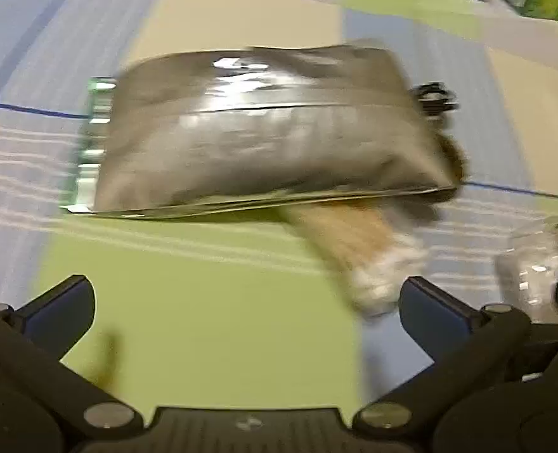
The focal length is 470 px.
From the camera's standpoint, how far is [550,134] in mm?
347

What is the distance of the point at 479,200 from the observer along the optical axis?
0.935 ft

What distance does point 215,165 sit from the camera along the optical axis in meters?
0.215

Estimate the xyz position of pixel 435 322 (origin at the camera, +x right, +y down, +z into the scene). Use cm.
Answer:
(4.1, 2.6, 11.7)

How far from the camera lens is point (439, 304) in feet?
0.382

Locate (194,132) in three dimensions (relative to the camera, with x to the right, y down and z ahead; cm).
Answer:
(-3.9, -4.3, 21.5)

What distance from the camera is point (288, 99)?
219 millimetres

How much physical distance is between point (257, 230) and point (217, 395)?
0.280 feet

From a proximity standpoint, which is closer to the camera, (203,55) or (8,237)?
(8,237)

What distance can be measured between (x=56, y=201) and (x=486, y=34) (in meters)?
0.411

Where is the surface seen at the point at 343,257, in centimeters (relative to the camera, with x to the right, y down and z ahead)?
(3.0, 1.5, 22.0)

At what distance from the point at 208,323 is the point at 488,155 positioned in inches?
8.95

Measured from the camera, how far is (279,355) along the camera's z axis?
20.3 centimetres

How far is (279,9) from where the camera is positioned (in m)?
0.344

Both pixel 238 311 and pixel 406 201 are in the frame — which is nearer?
pixel 238 311

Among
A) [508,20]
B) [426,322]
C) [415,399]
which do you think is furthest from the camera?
[508,20]

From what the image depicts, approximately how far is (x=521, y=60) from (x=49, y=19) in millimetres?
421

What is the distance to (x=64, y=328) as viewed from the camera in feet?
0.367

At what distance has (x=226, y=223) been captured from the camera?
233 mm

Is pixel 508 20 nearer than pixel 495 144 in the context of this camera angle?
No

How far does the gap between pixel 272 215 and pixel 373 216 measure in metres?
0.051

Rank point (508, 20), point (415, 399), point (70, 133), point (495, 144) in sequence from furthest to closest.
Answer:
1. point (508, 20)
2. point (495, 144)
3. point (70, 133)
4. point (415, 399)

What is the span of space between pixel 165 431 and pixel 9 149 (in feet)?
0.718
